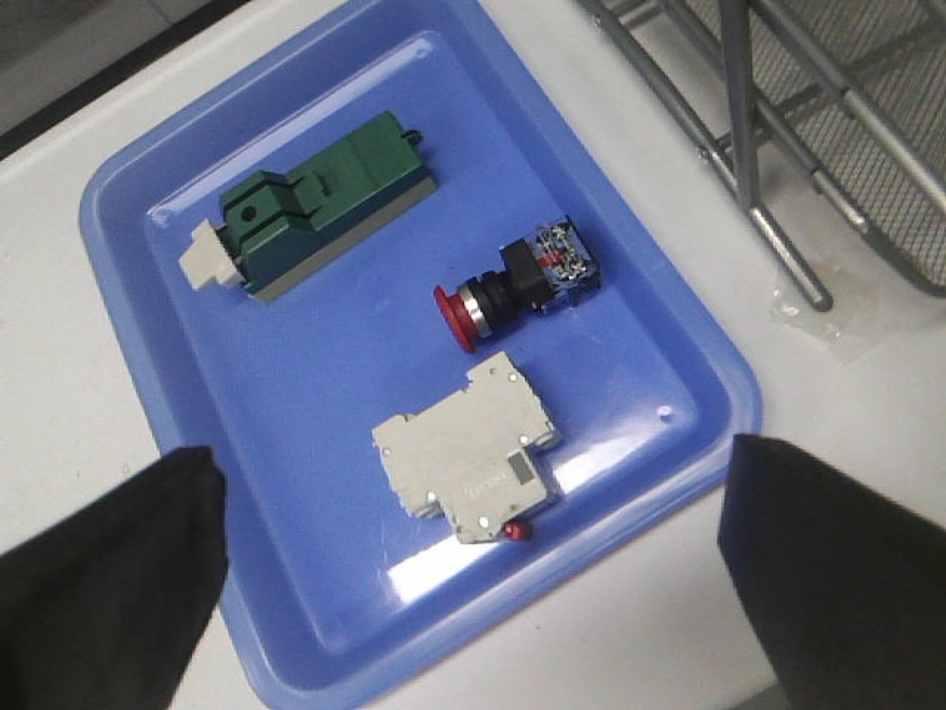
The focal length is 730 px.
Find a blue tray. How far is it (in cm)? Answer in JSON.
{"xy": [133, 207], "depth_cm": 42.3}
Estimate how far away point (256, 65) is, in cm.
40.7
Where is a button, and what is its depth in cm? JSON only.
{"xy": [513, 286], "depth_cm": 34.0}
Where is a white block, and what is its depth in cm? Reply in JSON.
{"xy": [475, 466], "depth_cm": 31.1}
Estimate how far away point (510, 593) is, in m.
0.30
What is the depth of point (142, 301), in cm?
39.8
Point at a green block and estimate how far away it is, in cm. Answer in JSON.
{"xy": [318, 201], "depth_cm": 37.1}
